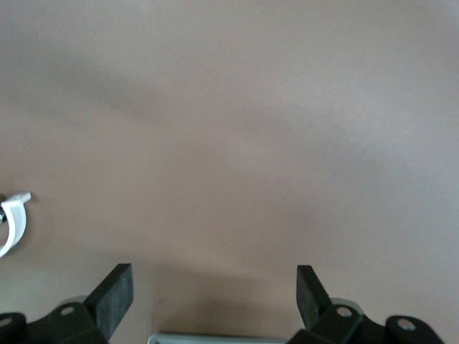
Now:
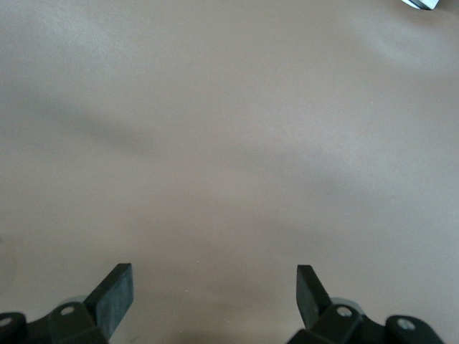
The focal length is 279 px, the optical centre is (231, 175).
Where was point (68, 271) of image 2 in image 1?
[103, 234]
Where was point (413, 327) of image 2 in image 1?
on the gripper
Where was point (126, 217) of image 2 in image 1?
[161, 186]
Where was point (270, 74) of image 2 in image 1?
[327, 42]
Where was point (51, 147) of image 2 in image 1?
[89, 110]
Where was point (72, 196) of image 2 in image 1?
[109, 161]
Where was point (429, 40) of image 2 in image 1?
out of view
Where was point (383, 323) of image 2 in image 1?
on the gripper
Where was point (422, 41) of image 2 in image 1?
out of view
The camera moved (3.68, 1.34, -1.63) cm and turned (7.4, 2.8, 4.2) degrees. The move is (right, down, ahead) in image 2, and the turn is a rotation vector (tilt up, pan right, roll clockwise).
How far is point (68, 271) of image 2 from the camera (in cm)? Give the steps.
Match in image 1: (103, 234)
Lens distortion: small
Without the rotation = (103, 234) rotated by (-7.4, -2.8, -4.2) degrees = (87, 285)
Disparity in x = 87 - 68 = 19 px
Pixels from centre = 87 - 231 = -144 px
Depth = (focal length × move right - pixels from centre × move ahead) / disparity = (279 × 3.68 - (-144) × (-1.63)) / 19 = (1026.72 - 234.72) / 19 = 792 / 19 = 41.7 cm
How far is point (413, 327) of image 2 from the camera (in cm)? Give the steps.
Match in image 1: it moves with the camera, so can't triangulate
Depth ≈ 9.4 cm
